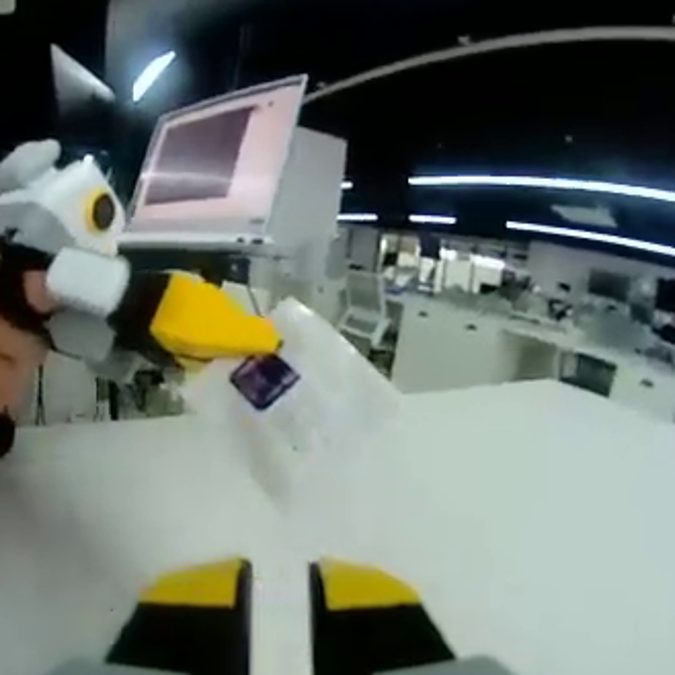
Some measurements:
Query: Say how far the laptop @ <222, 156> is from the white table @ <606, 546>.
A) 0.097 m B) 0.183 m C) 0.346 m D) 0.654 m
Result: D
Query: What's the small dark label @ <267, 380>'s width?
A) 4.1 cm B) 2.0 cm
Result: B
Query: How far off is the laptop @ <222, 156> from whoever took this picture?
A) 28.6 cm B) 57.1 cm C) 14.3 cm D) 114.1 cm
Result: B
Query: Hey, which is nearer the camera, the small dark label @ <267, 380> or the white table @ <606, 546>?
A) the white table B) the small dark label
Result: B
